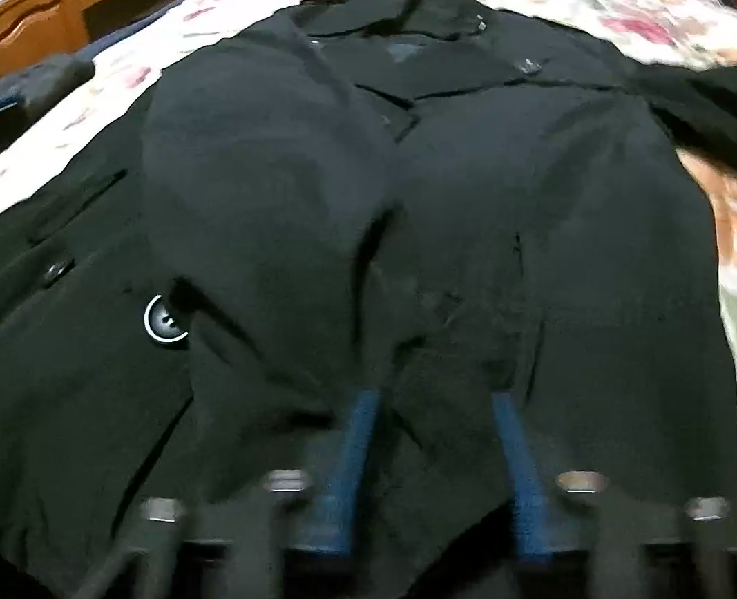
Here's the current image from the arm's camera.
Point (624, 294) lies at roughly 155 mm from the camera.
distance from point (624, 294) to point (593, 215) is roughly 45 mm
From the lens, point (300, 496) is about 76 mm away.
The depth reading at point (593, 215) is 181 mm.
